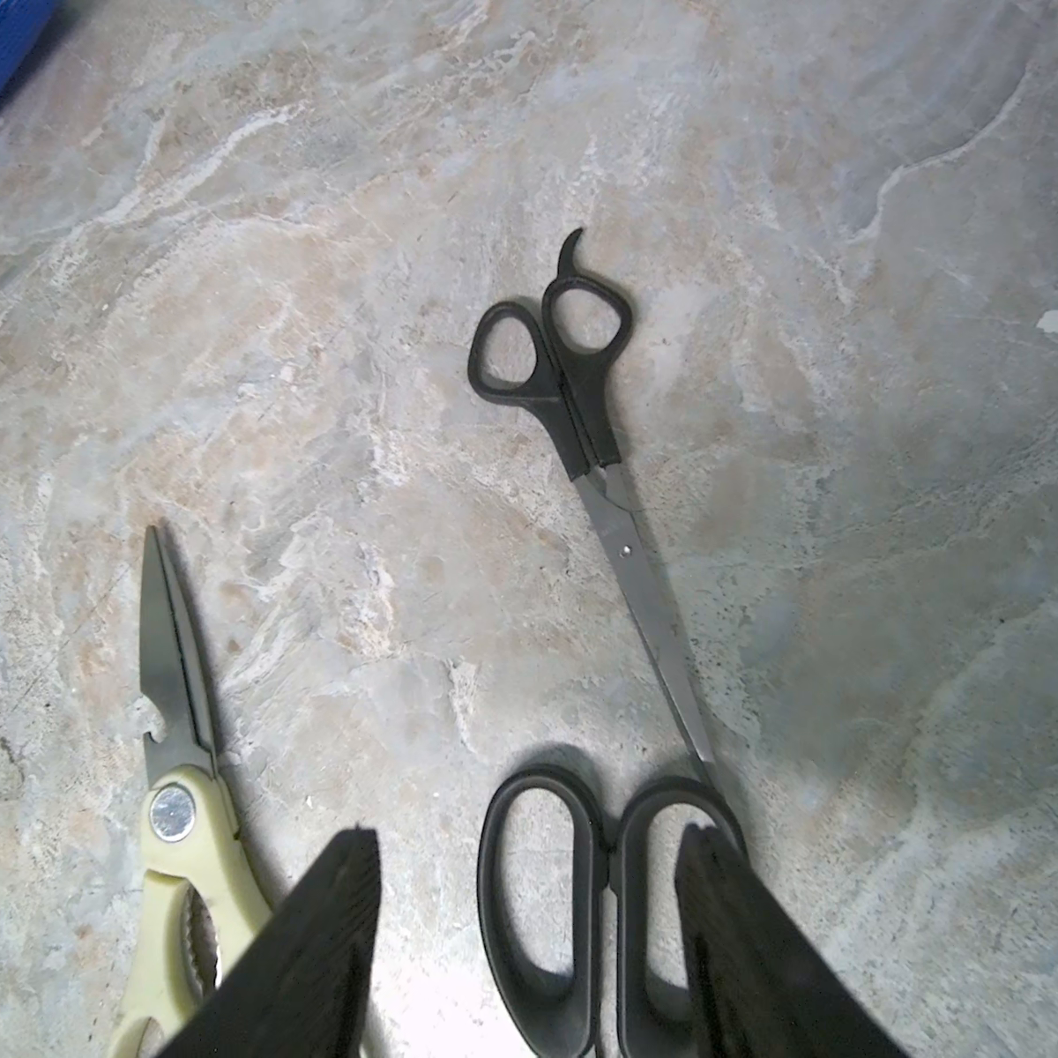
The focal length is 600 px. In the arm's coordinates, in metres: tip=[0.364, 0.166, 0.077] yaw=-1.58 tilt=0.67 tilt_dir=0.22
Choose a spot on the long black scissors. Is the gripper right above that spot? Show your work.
Long black scissors: at (617, 915)
Going straight down, the gripper lands at: (562, 771)
Error right in the image ≈ 0.014 m
Error up in the image ≈ -0.032 m
Image right, in the arm's axes = (cos(yaw), sin(yaw)) = (cos(-1.58), sin(-1.58)) = (-0.009, -1.000)
Image up, in the arm's axes = (-sin(yaw), cos(yaw)) = (1.000, -0.009)
Move = error right · image right + error up · image up = 0.014 · (-0.009, -1.000) + (-0.032) · (1.000, -0.009) = (-0.032, -0.014) m
Target = tip + move = (0.364, 0.166) + (-0.032, -0.014) = (0.332, 0.152) m
Distance to move = √((-0.032)² + (-0.014)²) = 0.035 m
Lined up (within 0.02 m)? 0.035 ≥ 0.02, so no
